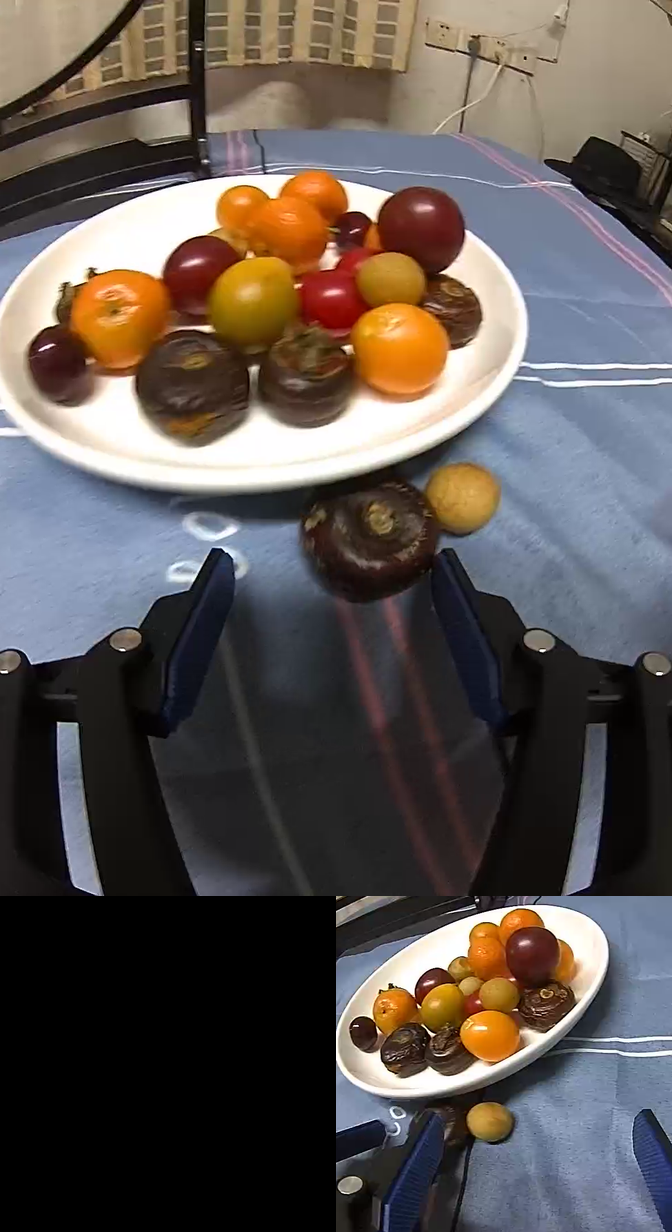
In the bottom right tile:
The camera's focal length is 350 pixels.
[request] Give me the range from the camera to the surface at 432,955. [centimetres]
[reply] About 37.9 centimetres
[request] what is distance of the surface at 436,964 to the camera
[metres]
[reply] About 0.375 metres
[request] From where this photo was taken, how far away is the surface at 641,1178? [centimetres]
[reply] About 16.3 centimetres
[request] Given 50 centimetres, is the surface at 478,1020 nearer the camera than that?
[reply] Yes
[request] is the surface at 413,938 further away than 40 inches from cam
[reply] No
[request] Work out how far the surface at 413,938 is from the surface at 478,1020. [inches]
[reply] About 12.7 inches
